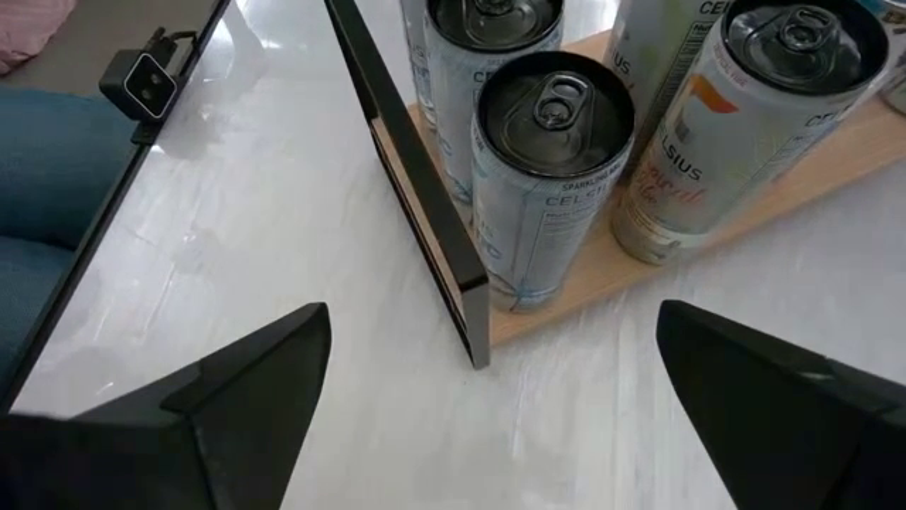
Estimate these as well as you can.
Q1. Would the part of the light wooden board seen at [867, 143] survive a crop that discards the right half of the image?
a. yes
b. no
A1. b

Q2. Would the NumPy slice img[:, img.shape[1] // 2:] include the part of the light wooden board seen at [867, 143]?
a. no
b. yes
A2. b

